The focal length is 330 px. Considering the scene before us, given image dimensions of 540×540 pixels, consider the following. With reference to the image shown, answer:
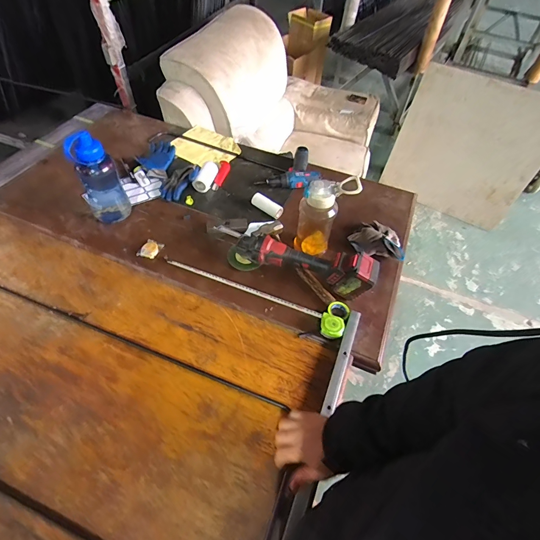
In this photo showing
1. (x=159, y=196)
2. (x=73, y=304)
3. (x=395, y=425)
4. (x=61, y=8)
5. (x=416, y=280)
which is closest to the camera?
(x=395, y=425)

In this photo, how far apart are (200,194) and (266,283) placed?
463mm

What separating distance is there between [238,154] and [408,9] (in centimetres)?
162.6

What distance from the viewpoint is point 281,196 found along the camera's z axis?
112.5 cm

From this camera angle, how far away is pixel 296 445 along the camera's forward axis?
0.60m

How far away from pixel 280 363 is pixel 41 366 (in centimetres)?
54.0

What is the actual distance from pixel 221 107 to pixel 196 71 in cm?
16.3

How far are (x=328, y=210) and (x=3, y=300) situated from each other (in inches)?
33.27

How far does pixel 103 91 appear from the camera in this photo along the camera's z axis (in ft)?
5.14

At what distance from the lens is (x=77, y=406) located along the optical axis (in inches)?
27.45

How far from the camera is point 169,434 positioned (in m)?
0.67

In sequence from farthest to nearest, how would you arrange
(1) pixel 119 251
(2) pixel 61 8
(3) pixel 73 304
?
(2) pixel 61 8 > (1) pixel 119 251 > (3) pixel 73 304

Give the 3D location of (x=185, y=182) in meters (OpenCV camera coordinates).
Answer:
(-0.281, -0.288, 1.092)

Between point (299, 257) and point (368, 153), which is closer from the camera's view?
point (299, 257)

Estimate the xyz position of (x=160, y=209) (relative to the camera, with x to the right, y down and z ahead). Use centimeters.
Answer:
(-35.3, -19.5, 106.0)

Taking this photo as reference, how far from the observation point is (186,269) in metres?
0.91

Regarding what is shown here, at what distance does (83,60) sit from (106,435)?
1602 millimetres

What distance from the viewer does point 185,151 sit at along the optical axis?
49.86 inches

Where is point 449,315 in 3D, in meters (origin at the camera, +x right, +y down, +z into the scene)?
(0.951, 0.240, 1.753)

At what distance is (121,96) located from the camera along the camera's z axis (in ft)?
5.12

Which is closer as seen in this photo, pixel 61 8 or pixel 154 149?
pixel 154 149

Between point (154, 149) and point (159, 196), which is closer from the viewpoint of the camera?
point (159, 196)

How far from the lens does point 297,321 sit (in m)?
0.84
